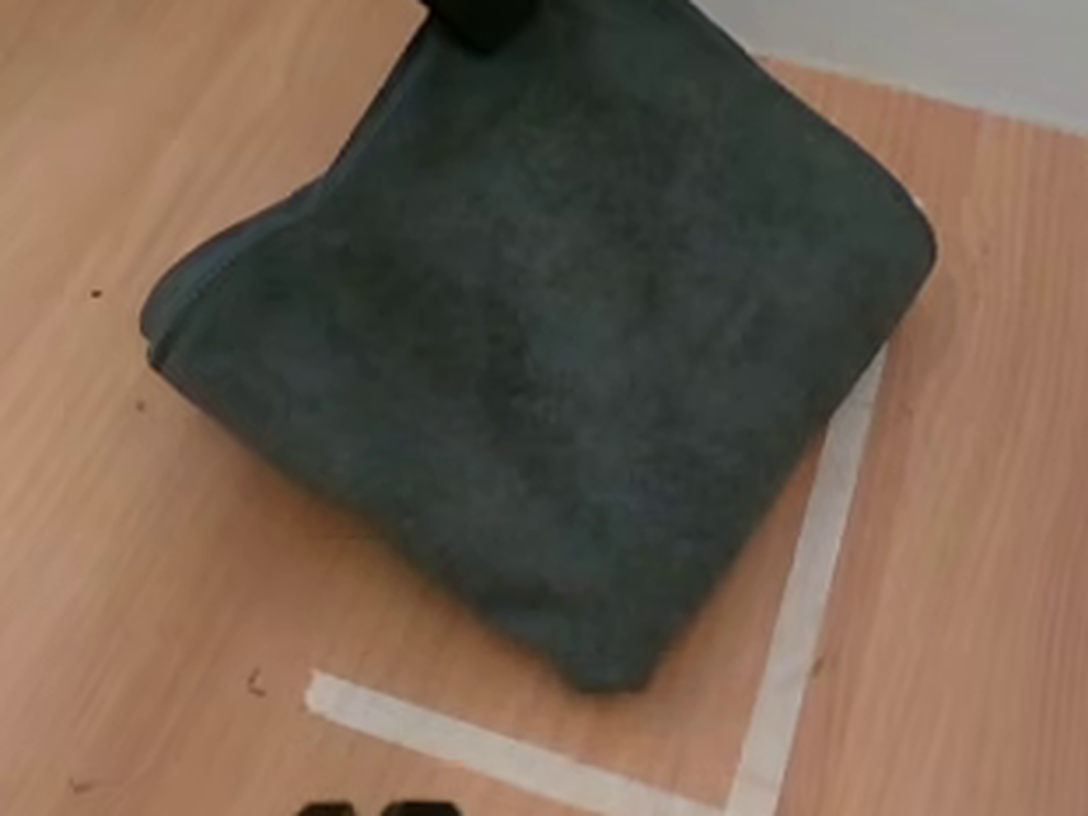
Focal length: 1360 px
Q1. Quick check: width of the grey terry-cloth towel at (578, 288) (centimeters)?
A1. 15.0 cm

